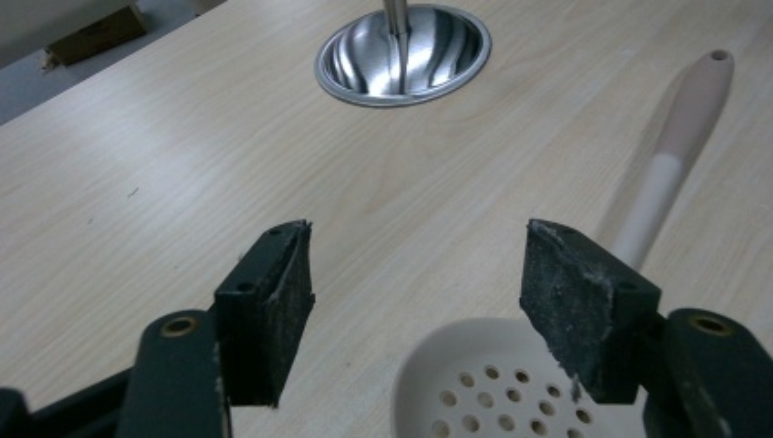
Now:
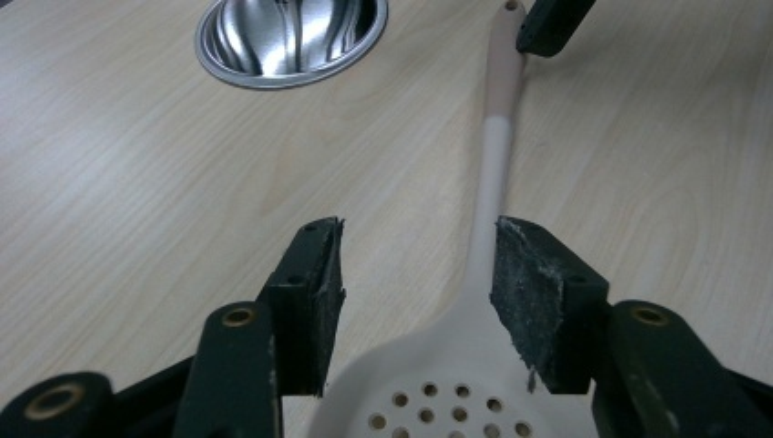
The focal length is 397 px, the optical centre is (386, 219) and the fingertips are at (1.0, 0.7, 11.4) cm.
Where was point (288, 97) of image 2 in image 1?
[396, 115]
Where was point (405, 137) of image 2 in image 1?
[505, 156]
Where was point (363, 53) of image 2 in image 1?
[467, 81]
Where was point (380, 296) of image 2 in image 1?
[477, 296]
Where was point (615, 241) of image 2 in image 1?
[729, 269]
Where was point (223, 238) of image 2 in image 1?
[330, 230]
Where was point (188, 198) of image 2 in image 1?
[302, 193]
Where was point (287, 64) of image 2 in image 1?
[391, 87]
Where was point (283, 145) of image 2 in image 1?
[388, 154]
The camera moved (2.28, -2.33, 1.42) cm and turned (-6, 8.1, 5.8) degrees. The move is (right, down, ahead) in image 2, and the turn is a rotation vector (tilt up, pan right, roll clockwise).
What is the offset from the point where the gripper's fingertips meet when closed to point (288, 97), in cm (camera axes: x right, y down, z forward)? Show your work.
Match in image 1: (396, 115)
Lens distortion: small
Without the rotation = (396, 115) rotated by (6, -8.1, -5.8) degrees = (326, 70)
Shift in x = 326 - 288 = 38 px
Pixels from centre = 326 - 386 = -60 px
Depth = (focal length * move right - pixels from centre * move ahead) / shift = (397 * 2.28 - (-60) * 1.42) / 38 = (905.16 - (-85.2)) / 38 = 990.36 / 38 = 26.1 cm
Right of the camera = (x - centre x) * depth / focal length = (288 - 386) * 26.1 / 397 = -6.4 cm
Down from the camera = (y - centre y) * depth / focal length = (97 - 219) * 26.1 / 397 = -8.0 cm
From the fingertips = (right, down, depth) - fingertips = (-6.4, -8.0, 26.1) - (1.0, 0.7, 11.4) = (-7.4, -8.7, 14.7) cm
Would closing now pinch that exact spot? no
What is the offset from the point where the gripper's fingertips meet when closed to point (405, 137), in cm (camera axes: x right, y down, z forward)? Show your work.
Match in image 1: (505, 156)
Lens distortion: small
Without the rotation = (505, 156) rotated by (6, -8.1, -5.8) degrees = (439, 106)
Shift in x = 439 - 405 = 34 px
Pixels from centre = 439 - 386 = 53 px
Depth = (focal length * move right - pixels from centre * move ahead) / shift = (397 * 2.28 - 53 * 1.42) / 34 = (905.16 - 75.26) / 34 = 829.9 / 34 = 24.4 cm
Right of the camera = (x - centre x) * depth / focal length = (405 - 386) * 24.4 / 397 = 1.2 cm
Down from the camera = (y - centre y) * depth / focal length = (137 - 219) * 24.4 / 397 = -5.0 cm
From the fingertips = (right, down, depth) - fingertips = (1.2, -5.0, 24.4) - (1.0, 0.7, 11.4) = (0.2, -5.7, 13.0) cm
Would closing now pinch that exact spot? no
